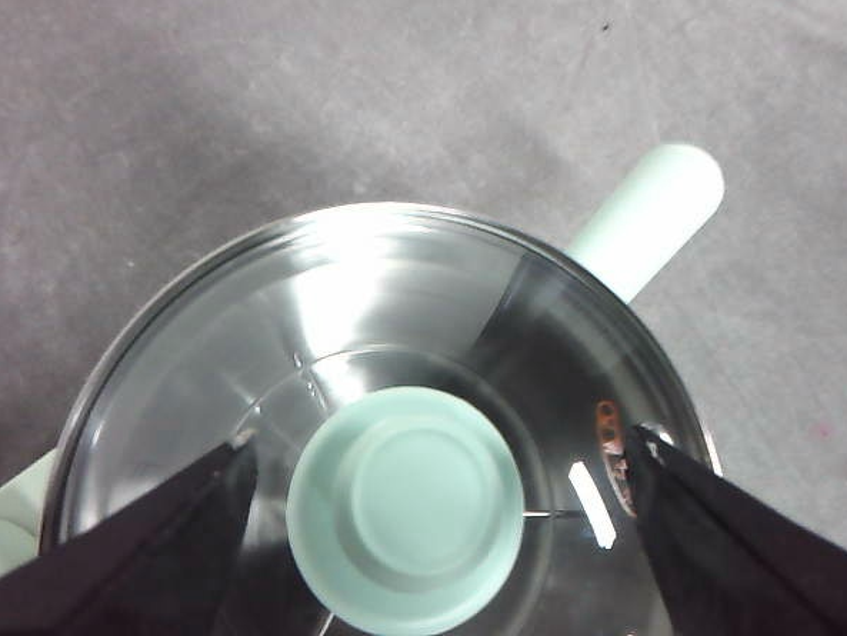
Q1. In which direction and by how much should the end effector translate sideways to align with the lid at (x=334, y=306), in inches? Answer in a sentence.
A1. With respect to the gripper tips, the lateral displacement of the lid at (x=334, y=306) is 1.2 in left.

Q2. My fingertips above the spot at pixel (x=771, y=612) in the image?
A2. Yes.

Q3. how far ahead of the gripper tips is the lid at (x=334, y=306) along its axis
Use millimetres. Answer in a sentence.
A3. To be level with the lid at (x=334, y=306), the gripper must still advance 67 mm.

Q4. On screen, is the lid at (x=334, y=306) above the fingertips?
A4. Yes.

